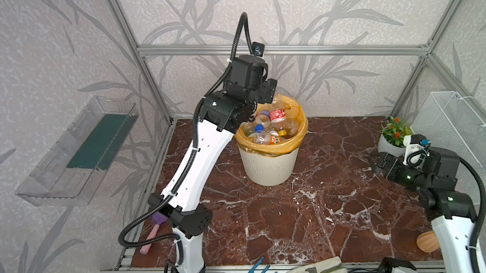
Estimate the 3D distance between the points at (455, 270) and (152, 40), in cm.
115.4
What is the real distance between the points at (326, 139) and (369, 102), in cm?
31.2
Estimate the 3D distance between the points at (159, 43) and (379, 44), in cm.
89.6
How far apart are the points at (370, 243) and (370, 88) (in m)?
0.70
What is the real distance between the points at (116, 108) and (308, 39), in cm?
79.3
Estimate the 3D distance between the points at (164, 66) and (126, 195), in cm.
56.2
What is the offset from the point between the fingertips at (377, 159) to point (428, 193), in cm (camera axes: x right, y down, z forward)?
0.8, 5.6, -22.6
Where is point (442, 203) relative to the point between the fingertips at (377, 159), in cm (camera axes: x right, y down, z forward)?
1.4, 6.8, -25.9
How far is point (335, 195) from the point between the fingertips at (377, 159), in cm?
28.3
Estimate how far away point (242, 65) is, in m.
0.47
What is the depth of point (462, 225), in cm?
45.7
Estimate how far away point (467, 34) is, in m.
0.81
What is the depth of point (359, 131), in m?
1.18
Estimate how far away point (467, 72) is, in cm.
80.8
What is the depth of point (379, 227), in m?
0.87
